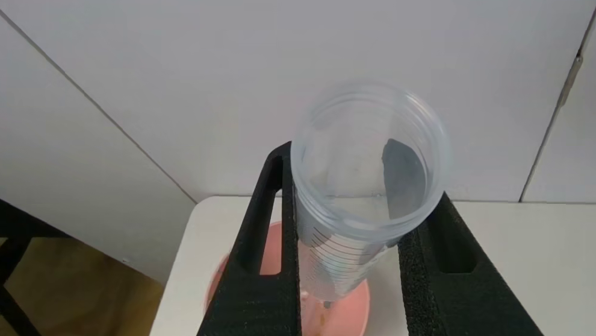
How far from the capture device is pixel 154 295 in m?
1.361

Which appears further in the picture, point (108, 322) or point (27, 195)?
point (108, 322)

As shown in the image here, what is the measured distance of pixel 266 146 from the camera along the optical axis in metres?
0.394

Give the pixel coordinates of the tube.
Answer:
[366,152]

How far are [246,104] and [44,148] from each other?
0.977 ft

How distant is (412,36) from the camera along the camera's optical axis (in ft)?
0.825

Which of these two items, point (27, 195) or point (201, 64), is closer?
point (201, 64)

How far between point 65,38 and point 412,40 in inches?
10.37

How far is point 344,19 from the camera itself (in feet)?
0.819

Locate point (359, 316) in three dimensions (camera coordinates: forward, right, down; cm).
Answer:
(33.1, 5.3, 12.8)

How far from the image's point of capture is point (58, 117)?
0.410 metres

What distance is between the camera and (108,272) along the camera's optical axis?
1474 mm

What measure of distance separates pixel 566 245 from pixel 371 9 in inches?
12.13

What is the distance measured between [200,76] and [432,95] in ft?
0.609

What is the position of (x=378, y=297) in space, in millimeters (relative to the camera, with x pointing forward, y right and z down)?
(392, 83, 131)

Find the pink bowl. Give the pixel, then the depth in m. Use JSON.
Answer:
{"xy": [346, 315], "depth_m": 0.367}

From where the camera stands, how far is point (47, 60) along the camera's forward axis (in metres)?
0.333

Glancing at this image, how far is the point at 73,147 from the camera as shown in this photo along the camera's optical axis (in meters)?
0.462

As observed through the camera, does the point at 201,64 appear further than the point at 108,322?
No
